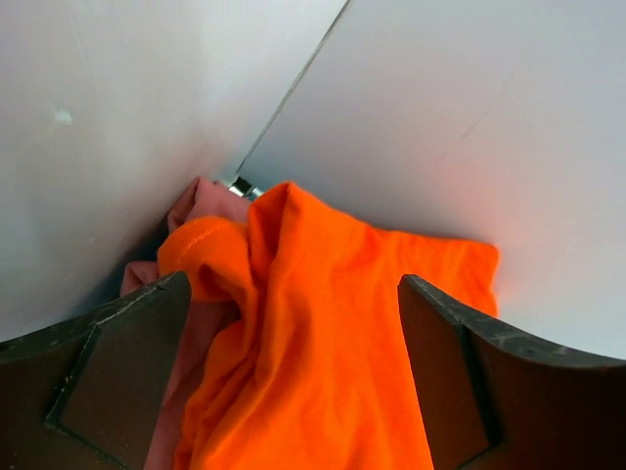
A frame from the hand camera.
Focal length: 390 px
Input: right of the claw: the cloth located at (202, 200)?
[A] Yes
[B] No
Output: [B]
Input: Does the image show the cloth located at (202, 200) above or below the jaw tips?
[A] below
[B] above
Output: [B]
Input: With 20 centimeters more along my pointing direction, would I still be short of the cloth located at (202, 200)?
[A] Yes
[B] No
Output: [B]
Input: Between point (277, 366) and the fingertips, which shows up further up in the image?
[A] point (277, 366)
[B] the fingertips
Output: [B]
